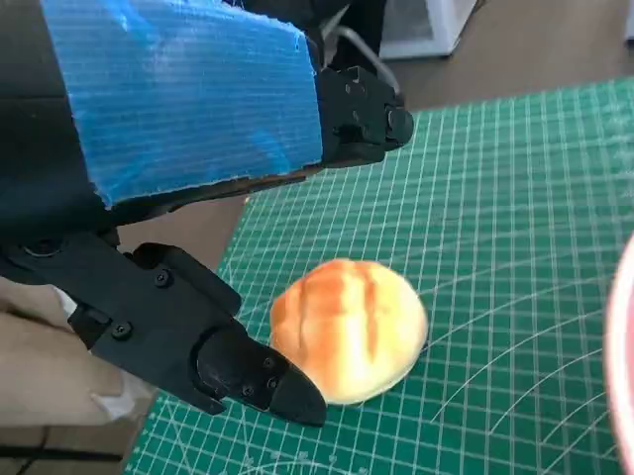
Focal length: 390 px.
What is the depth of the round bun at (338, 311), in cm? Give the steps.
Physical span ≈ 6.9 cm
Edges: (303, 276), (402, 377)
Span in pixels = sqrt((402 - 303)^2 + (377 - 276)^2) = 141 px
Distance = focal length * physical span / span in pixels = 390 * 6.9 / 141 = 19.1 cm
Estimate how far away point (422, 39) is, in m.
1.458
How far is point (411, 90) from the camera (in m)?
1.431
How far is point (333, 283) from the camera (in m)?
0.191
